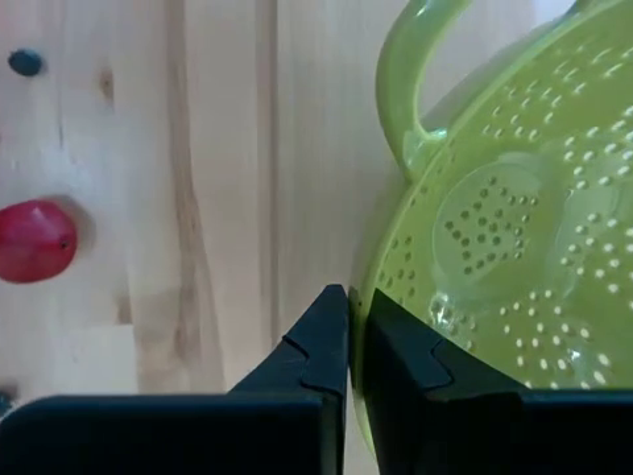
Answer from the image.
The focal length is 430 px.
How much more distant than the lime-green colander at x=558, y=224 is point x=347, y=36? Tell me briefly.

by 5.5 in

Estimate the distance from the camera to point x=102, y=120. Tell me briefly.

About 10.4 in from the camera.

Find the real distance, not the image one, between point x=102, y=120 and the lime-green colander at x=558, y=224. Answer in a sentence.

That's roughly 10.0 in.

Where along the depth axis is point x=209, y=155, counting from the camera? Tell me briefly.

Roughly 11.2 in.

